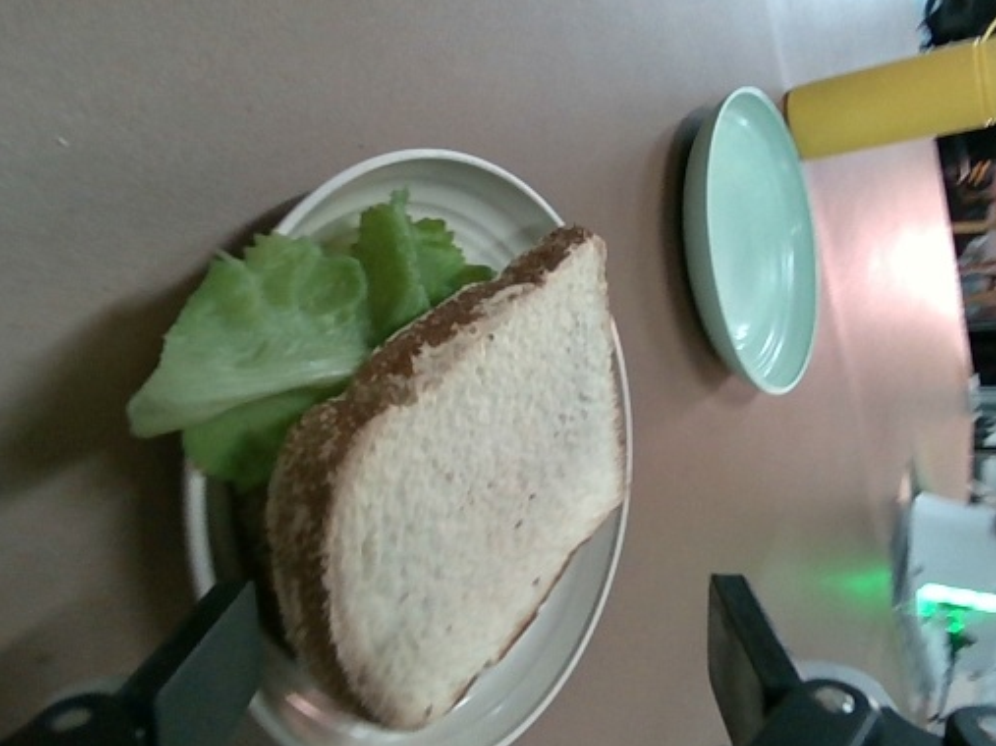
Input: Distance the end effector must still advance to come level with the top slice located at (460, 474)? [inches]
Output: It's 1.6in.
